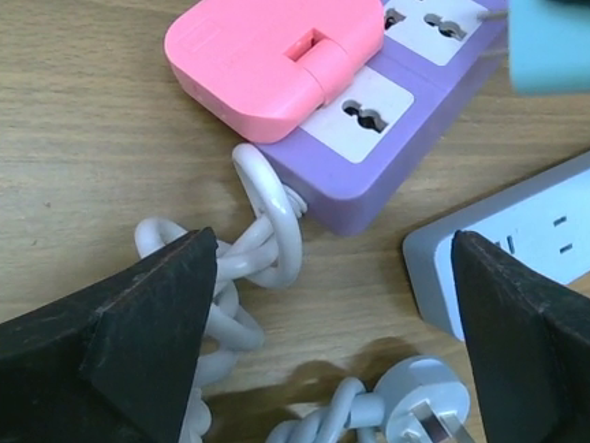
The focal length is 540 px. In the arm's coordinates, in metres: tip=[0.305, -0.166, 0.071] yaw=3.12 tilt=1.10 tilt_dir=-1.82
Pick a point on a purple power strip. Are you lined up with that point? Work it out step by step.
Purple power strip: pixel (346, 160)
Where the gripper would land, going straight down: (304, 244)
Offset right in the image ≈ 0.009 m
Offset up in the image ≈ 0.026 m
Image right, in the arm's axes = (cos(yaw), sin(yaw)) = (cos(3.12), sin(3.12)) = (-1.000, 0.022)
Image up, in the arm's axes = (-sin(yaw), cos(yaw)) = (-0.022, -1.000)
Move = offset right · image right + offset up · image up = 0.009 · (-1.000, 0.022) + 0.026 · (-0.022, -1.000) = (-0.010, -0.026) m
Target = tip + move = (0.305, -0.166) + (-0.010, -0.026) = (0.295, -0.192) m
Length of the move = √((-0.010)² + (-0.026)²) = 0.028 m
Lined up (within 0.02 m)? 0.028 ≥ 0.02, so no
